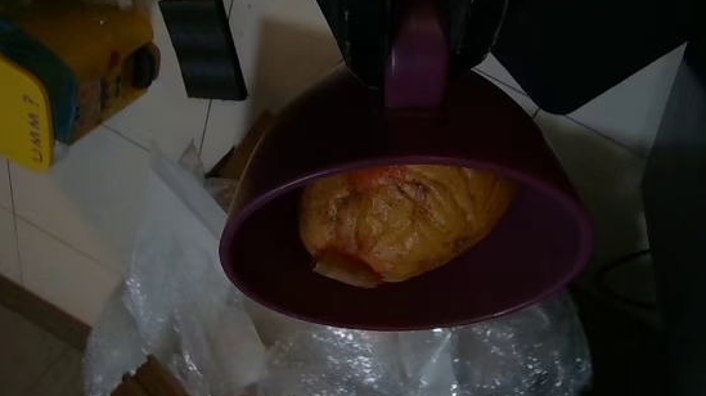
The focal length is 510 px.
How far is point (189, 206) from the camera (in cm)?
74.1
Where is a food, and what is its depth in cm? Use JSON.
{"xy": [391, 223], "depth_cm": 14.8}
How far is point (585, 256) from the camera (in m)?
0.149
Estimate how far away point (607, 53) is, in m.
0.760
